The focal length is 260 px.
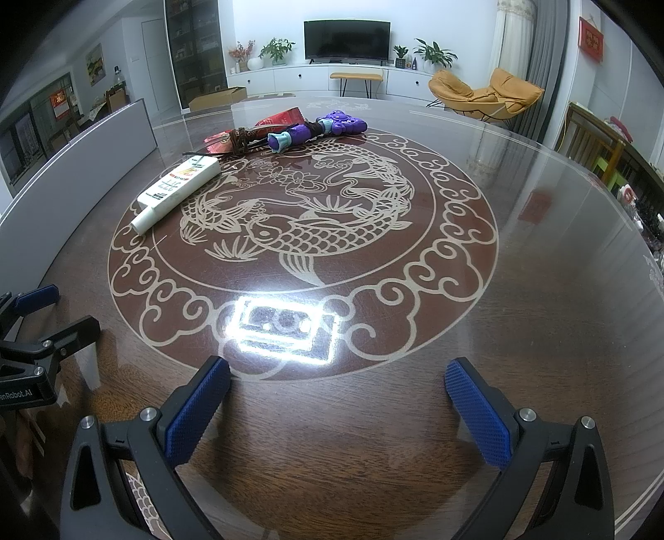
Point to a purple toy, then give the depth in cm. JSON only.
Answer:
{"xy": [316, 128], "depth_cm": 25.1}

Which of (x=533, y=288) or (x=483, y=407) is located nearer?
(x=483, y=407)

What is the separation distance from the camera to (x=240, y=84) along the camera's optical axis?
2198mm

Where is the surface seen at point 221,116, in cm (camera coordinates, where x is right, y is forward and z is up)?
(-22.0, 37.6, 32.1)

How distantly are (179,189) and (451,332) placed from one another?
0.238 m

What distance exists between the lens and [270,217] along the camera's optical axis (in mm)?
180

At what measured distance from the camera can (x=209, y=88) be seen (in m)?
2.242

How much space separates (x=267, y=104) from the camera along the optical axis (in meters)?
0.398

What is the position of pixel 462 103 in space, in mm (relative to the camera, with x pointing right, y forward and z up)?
(869, 1268, 1241)

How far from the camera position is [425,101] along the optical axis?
6.596ft

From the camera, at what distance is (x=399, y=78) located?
74.33 inches

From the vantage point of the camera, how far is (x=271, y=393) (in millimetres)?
108

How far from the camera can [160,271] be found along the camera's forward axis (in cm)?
15.1

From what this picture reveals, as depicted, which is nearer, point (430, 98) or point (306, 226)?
point (306, 226)

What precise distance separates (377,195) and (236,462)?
202mm

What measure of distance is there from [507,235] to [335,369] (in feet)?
0.562

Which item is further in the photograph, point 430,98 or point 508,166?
point 430,98

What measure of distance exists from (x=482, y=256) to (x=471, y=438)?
12.0 cm
